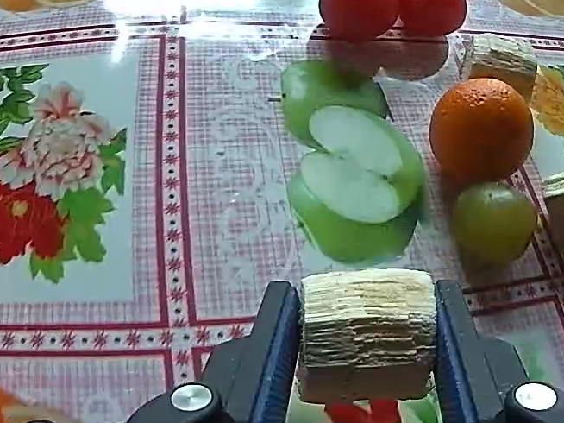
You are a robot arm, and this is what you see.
[request] width of the green round fruit at <492, 221> less than 1.6 cm?
Options: No | Yes
[reply] No
[request] Determine whether the green round fruit at <492, 221> must move left or right to become horizontally centred in the image.
Options: right | left
[reply] left
